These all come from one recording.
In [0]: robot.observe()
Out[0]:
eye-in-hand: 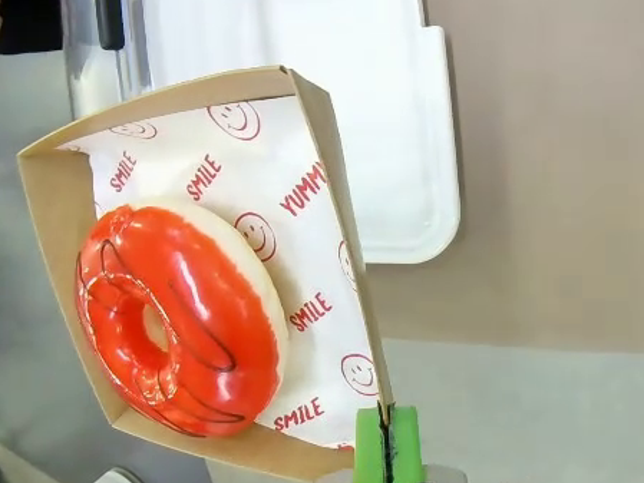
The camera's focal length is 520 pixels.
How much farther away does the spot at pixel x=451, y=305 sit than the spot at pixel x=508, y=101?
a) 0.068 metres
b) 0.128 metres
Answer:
a
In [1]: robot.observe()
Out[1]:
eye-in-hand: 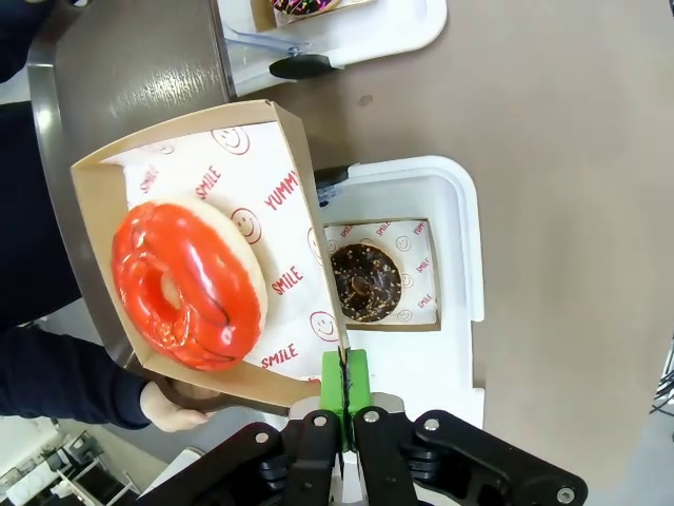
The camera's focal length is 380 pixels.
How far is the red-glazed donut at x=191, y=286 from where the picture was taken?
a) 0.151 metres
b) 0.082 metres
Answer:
a
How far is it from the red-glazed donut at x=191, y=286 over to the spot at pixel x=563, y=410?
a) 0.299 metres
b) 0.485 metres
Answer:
b
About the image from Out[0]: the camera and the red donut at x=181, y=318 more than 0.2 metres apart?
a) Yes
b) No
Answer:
b
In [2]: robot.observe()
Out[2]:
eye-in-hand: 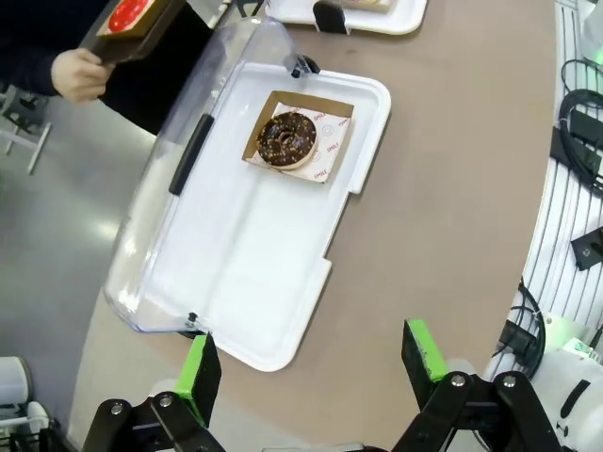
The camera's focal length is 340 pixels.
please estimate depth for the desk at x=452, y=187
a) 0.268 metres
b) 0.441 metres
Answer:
b
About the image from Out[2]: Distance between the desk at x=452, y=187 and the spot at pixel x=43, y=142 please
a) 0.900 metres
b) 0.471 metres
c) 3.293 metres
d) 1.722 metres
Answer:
c
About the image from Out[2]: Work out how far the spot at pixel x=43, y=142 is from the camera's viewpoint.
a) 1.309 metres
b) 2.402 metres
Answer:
b
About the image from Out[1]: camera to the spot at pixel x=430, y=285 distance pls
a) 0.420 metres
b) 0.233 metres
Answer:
a
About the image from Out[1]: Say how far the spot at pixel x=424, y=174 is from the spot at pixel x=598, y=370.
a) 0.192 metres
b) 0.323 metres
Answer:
b
